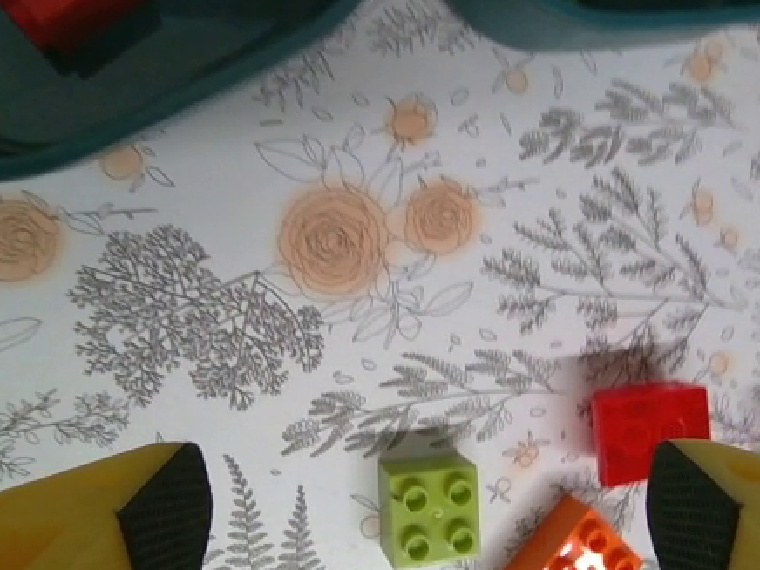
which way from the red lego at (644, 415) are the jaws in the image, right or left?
left
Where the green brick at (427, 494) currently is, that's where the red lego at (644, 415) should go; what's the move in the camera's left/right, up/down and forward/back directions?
left 0.082 metres, then down 0.019 metres, then back 0.025 metres
